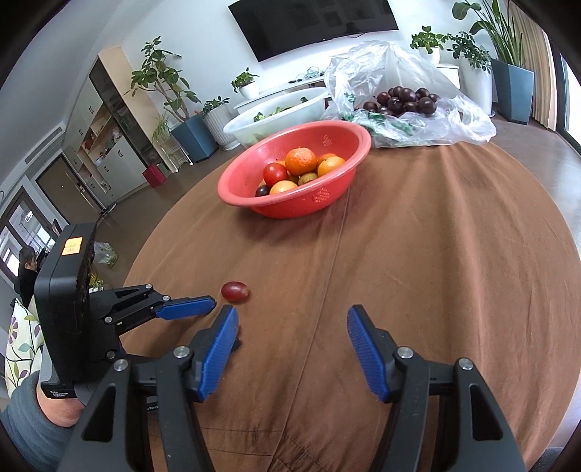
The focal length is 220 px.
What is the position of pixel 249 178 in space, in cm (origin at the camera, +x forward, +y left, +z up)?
(30.4, 6.0, 10.7)

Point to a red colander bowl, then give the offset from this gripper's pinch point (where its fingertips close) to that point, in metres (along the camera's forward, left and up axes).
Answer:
(320, 196), offset (0.081, -0.027, 0.091)

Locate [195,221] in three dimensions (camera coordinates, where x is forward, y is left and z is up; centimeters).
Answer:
(34.8, 16.2, 5.2)

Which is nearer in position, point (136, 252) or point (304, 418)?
point (304, 418)

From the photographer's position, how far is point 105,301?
147 mm

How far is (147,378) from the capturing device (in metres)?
0.061

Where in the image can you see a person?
(25, 269)

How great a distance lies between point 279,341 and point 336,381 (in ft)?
0.182

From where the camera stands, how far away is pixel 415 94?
0.252m

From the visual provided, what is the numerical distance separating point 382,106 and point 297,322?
37.5 cm

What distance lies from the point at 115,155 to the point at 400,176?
163.80 inches

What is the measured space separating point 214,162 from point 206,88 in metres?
0.873

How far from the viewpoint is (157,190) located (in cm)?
244.9

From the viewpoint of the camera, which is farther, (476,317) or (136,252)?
(136,252)

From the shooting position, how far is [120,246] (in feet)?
6.067

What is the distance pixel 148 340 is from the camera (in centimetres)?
21.6

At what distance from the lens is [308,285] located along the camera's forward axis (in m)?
0.190

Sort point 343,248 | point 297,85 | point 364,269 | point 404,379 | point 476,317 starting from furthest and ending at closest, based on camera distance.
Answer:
point 297,85 → point 343,248 → point 364,269 → point 476,317 → point 404,379

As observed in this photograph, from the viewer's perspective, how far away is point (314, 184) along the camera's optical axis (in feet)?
0.595
